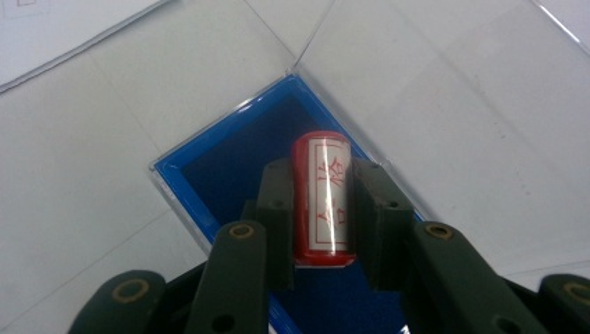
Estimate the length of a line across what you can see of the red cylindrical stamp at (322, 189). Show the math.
Actual size ~ 4.4 cm
Edge pixels: (322, 131), (324, 266)
Size in pixels = sqrt((324 - 322)**2 + (266 - 131)**2) = 135 px
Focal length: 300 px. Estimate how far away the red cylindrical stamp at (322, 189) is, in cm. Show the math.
Distance from the camera = focal length * actual size / size in pixels = 300 * 4.4 / 135 = 9.8 cm
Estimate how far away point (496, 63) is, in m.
0.192
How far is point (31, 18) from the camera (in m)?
0.162
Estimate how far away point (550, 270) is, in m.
0.163
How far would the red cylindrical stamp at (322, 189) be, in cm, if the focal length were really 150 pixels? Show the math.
Distance from the camera = focal length * actual size / size in pixels = 150 * 4.4 / 135 = 4.9 cm
